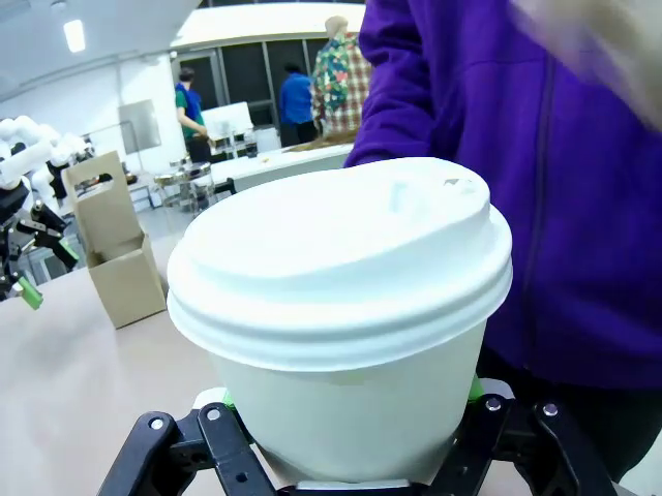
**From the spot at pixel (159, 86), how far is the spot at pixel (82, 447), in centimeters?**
633.8 cm.

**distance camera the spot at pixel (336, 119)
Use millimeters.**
2315 mm.

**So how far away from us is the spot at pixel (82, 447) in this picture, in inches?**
10.0 in.

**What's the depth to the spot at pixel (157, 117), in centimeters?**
541.2 cm.

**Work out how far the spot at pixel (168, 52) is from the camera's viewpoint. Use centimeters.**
512.5 cm.

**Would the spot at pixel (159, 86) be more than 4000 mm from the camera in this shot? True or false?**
True.

